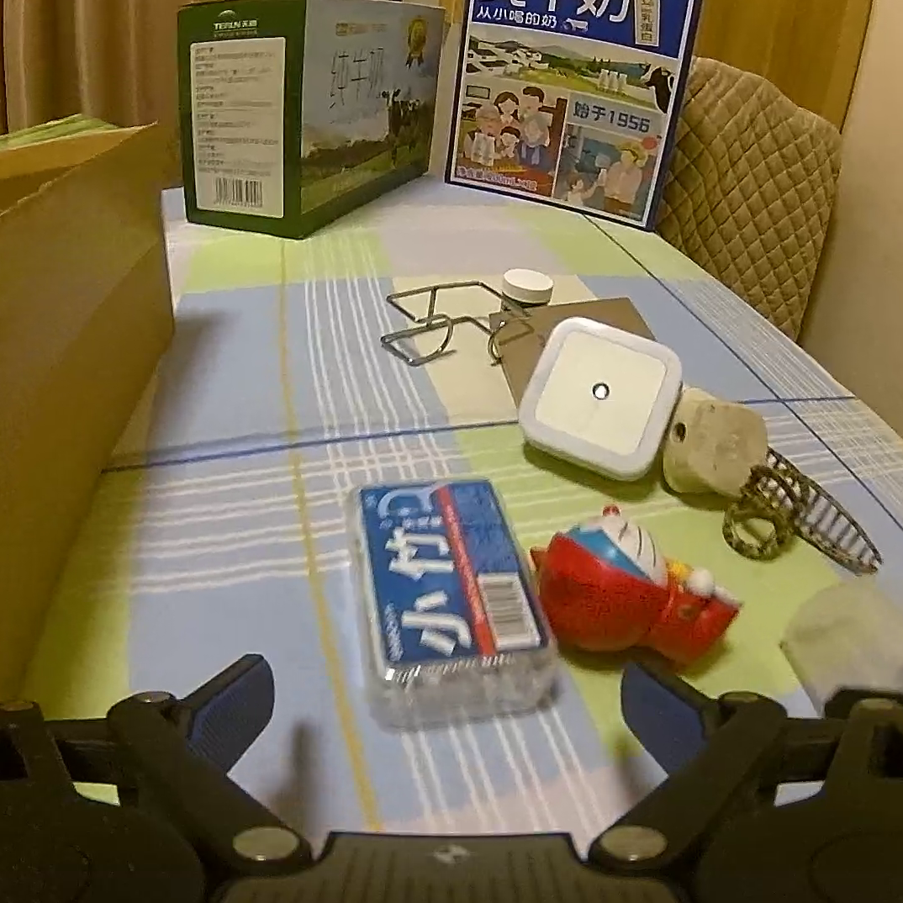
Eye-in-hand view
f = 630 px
Query: Tell me the distance from the viewpoint to the red toy. A rough figure will do. Write numbers in words.
Result: one hundred eighty-eight millimetres
Query: Would the red toy go between two walls 18 millimetres apart? Reply YES or NO.
Result: NO
Query: What depth does the camera see the small white cap at (x=525, y=285) at? A rough figure will do. Write numbers in words.
Result: three hundred fifty-seven millimetres
